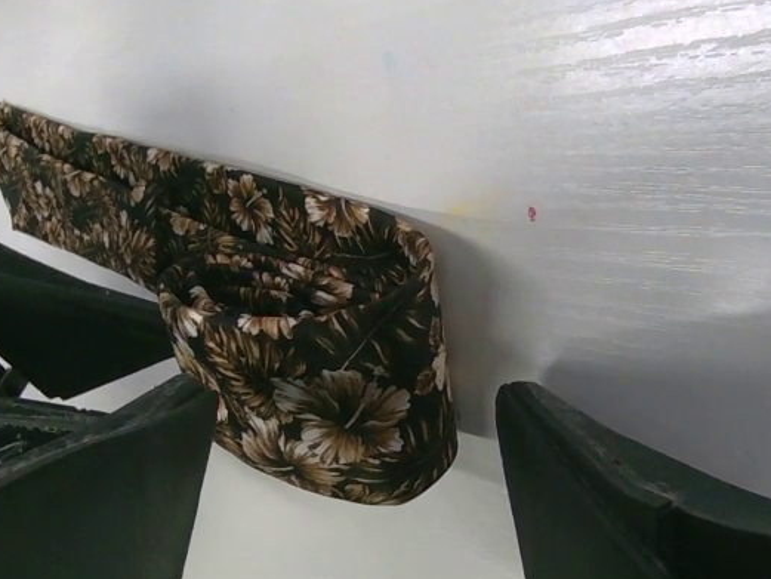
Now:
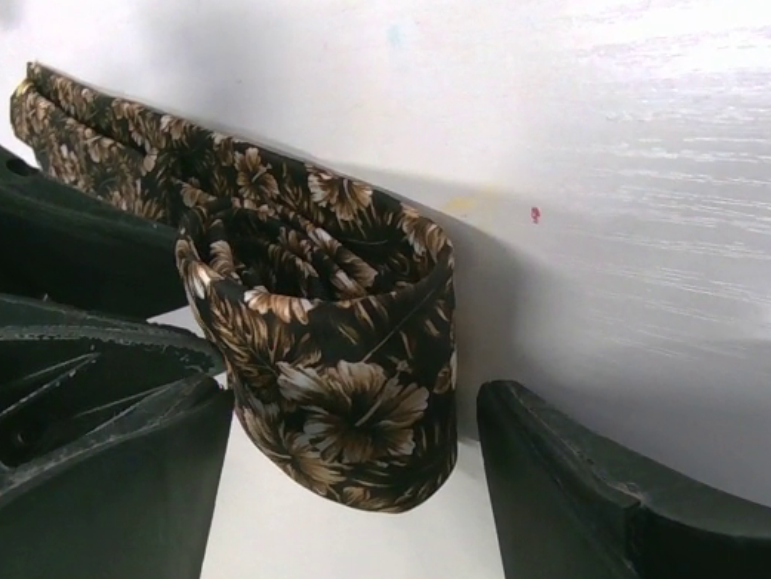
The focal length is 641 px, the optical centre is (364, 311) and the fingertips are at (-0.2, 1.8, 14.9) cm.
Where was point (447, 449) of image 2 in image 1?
[441, 445]
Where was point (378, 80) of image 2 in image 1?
[373, 103]
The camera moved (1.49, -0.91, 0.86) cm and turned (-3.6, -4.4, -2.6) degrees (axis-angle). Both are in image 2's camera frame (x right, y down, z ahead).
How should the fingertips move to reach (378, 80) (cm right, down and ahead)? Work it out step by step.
Match in image 1: (373, 103)
Lens distortion: small
With the camera's turn undone = (373, 103) rotated by (3.6, 4.4, 2.6) degrees = (434, 58)
Parallax in x = 434 - 378 = 56 px
Pixels from centre = 434 - 364 = 70 px
Depth = (focal length * move right - pixels from centre * move ahead) / parallax = (641 * 1.49 - 70 * 0.86) / 56 = (955.09 - 60.2) / 56 = 894.89 / 56 = 16.0 cm
Right of the camera = (x - centre x) * depth / focal length = (378 - 364) * 16.0 / 641 = 0.3 cm
Down from the camera = (y - centre y) * depth / focal length = (80 - 311) * 16.0 / 641 = -5.8 cm
From the fingertips = (right, down, depth) - fingertips = (0.3, -5.8, 16.0) - (-0.2, 1.8, 14.9) = (0.5, -7.6, 1.1) cm
Would the fingertips close on that exact spot? no
